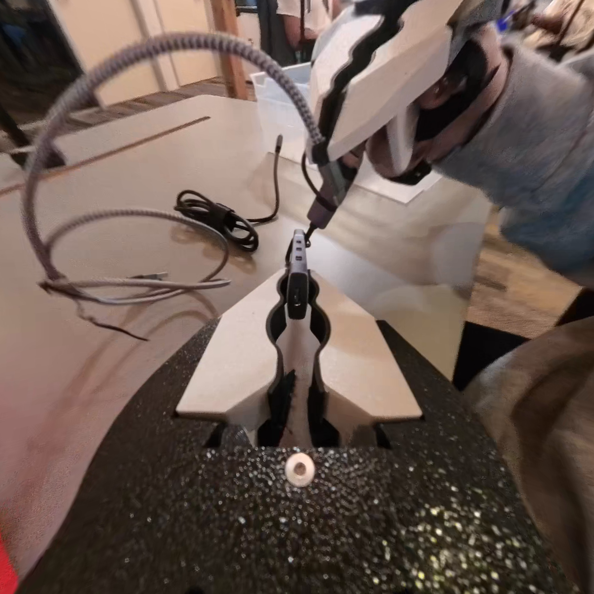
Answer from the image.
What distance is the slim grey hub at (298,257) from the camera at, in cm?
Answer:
12.9 cm
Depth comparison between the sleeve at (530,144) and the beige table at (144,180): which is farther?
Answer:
the beige table
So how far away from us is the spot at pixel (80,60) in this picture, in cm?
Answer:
272.8 cm
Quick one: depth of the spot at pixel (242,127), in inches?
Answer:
20.6 in
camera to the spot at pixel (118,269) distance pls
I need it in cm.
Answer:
25.1 cm
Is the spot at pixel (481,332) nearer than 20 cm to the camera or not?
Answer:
no
